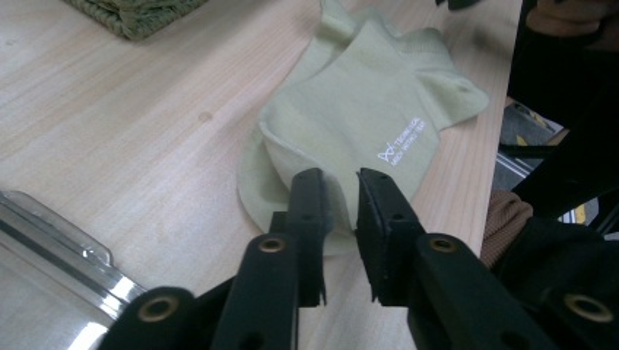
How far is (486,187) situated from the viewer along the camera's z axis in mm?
186

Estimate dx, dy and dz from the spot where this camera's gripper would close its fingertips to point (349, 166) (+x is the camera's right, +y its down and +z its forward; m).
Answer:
(0.007, -0.011, 0.021)

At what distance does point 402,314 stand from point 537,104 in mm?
1478

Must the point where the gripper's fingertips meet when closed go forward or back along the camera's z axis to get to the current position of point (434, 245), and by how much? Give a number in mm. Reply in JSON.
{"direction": "back", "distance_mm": 46}

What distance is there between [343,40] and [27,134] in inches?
6.53

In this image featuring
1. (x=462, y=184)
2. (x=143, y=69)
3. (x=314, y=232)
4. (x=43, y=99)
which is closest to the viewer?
(x=314, y=232)

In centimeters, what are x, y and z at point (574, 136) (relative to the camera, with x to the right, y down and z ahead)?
(27.6, -4.1, 32.7)

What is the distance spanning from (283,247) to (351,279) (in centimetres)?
7.3

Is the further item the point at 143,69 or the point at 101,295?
the point at 143,69

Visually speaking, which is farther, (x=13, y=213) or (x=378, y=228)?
(x=13, y=213)

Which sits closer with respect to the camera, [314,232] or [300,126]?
[314,232]

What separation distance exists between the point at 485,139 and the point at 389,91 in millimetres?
77

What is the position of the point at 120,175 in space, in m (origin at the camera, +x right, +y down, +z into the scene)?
(-0.074, 0.000, 0.122)

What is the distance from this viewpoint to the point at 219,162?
13.9 centimetres

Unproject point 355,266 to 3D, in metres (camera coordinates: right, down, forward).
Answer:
(0.018, 0.037, 0.128)

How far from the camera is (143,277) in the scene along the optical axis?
0.11 meters

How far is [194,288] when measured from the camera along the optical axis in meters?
0.11

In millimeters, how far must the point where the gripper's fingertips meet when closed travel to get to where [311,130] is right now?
31

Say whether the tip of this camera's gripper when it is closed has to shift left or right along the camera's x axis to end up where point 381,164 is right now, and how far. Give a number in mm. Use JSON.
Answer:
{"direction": "right", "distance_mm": 26}

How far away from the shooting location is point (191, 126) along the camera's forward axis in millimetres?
143

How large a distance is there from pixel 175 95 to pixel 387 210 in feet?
0.39

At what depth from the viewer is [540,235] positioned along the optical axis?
247 millimetres

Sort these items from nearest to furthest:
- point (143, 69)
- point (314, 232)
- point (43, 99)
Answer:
point (314, 232) < point (43, 99) < point (143, 69)

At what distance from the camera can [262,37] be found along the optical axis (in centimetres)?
18.5

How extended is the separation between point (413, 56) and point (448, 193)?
98 mm

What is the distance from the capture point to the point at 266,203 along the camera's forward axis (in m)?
0.12

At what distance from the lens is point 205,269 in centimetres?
11.7
